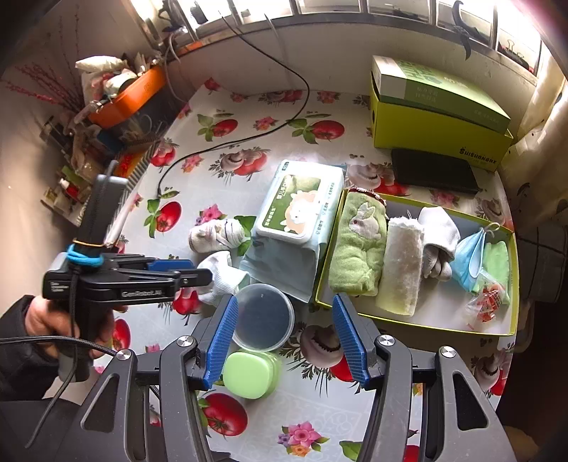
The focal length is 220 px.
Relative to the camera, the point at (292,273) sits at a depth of 24.2 centimetres.
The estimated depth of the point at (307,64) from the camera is 37.9 centimetres.
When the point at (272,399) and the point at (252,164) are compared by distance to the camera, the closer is the point at (272,399).
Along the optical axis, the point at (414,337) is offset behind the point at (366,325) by 12.1 centimetres.
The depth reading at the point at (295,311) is 25.9 centimetres.
